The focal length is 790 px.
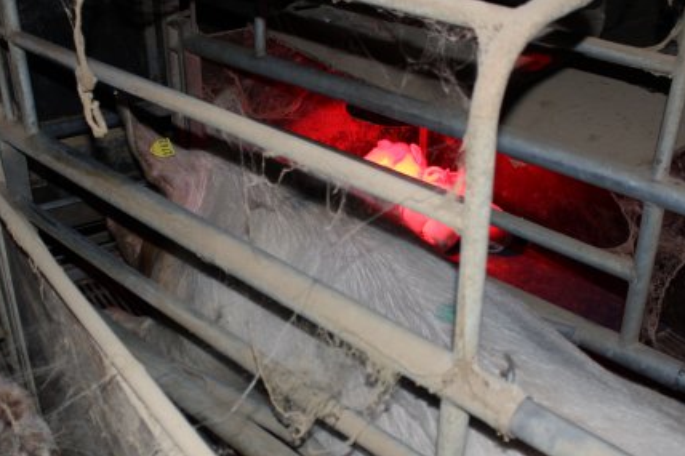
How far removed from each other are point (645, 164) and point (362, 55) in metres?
1.43

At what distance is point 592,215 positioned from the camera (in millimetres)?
3723

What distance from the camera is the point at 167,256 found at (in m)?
2.78

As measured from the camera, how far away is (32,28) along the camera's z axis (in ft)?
11.0

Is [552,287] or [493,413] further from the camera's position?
[552,287]

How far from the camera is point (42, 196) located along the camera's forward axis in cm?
358

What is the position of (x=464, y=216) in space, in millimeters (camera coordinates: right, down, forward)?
(154, -14, 1007)

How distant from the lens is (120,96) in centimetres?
288

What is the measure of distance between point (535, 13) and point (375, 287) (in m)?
1.14

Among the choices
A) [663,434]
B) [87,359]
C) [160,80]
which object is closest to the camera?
[663,434]

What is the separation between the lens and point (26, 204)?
91.6 inches

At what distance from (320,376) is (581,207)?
2.19 metres

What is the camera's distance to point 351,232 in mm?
2071

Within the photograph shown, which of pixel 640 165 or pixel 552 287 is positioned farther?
pixel 552 287

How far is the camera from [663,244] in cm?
314

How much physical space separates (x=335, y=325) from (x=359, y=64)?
222 centimetres

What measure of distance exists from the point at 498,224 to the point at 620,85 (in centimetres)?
108

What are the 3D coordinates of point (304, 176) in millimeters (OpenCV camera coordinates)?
(-123, -165, 2582)

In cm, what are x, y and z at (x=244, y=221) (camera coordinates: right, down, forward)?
(-32, -2, 255)

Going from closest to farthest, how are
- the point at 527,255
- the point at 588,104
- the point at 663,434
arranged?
the point at 663,434 → the point at 588,104 → the point at 527,255

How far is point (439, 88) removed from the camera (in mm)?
3100

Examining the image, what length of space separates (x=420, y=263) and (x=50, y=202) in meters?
2.13

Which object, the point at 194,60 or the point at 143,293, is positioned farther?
the point at 194,60
